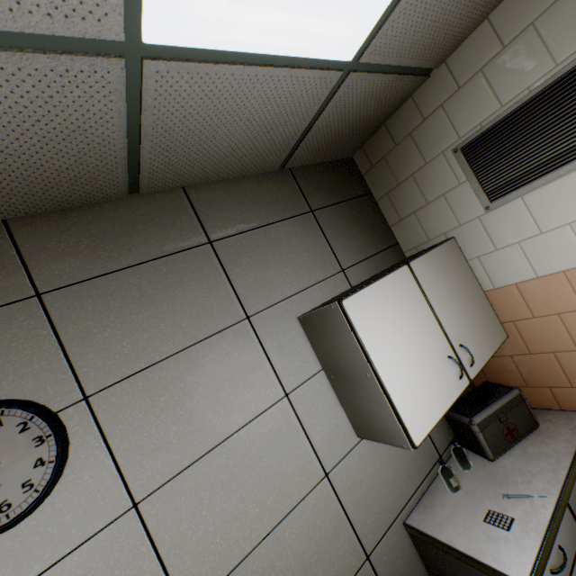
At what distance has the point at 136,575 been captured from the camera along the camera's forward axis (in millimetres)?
1133

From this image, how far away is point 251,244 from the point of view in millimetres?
1793

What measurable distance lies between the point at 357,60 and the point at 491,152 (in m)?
0.99

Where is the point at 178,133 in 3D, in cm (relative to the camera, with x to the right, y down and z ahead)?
(-48, -68, 127)

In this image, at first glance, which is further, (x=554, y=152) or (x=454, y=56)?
(x=454, y=56)

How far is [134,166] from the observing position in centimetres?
136

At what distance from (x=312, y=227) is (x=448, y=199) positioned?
97 centimetres

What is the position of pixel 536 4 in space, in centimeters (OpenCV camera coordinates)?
(121, -137, 140)

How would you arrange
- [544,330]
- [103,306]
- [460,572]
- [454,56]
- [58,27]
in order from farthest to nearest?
[544,330]
[454,56]
[460,572]
[103,306]
[58,27]

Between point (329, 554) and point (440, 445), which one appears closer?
point (329, 554)

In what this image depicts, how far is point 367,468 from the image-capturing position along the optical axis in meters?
1.72

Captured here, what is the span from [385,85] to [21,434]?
241 cm

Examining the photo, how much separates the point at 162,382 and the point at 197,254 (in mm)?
692

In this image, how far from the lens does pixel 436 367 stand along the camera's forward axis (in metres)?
1.59

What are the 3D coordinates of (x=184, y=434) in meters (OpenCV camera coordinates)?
(-0.48, 0.68, 1.34)

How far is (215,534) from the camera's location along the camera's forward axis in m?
1.29

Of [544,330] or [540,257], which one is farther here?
[544,330]

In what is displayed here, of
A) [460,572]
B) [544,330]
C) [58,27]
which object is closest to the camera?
[58,27]

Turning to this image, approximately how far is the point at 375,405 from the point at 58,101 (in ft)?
5.79

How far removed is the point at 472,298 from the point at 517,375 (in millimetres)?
722

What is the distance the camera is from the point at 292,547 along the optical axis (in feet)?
4.64

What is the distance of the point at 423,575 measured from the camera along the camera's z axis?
1.69 m

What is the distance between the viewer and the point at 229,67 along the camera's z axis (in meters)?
1.08
